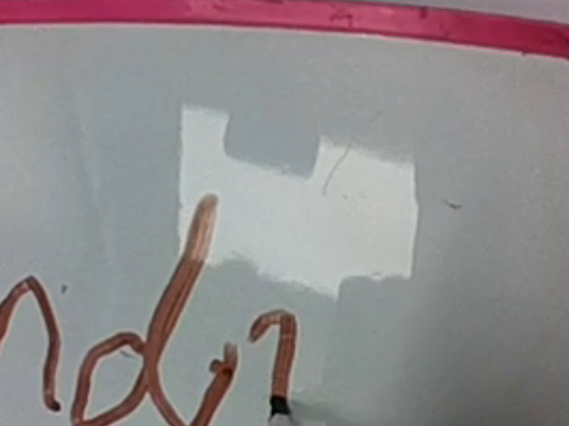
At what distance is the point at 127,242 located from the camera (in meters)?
0.140

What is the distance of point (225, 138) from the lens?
0.436 feet

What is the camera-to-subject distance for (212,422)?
14.1 centimetres

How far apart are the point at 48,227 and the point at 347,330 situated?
0.063 metres

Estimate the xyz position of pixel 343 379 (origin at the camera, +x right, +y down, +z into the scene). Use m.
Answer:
(0.011, 0.031, 0.134)

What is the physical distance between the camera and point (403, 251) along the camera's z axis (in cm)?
12.8

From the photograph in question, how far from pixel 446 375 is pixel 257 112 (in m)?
0.058

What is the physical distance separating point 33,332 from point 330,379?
64mm

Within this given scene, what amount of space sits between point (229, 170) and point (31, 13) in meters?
0.052

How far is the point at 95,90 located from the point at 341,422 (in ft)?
0.258

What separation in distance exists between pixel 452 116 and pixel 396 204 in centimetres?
1.8

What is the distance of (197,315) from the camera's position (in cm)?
13.9

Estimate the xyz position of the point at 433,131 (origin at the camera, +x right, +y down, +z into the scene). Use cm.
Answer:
(2.5, -1.4, 12.4)

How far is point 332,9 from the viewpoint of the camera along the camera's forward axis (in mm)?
126

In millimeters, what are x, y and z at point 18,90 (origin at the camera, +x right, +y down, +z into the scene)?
(-53, -25, 142)

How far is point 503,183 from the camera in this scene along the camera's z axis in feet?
0.402

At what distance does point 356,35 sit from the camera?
0.125 meters

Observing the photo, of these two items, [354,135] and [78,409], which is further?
[78,409]

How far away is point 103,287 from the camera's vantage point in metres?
0.143
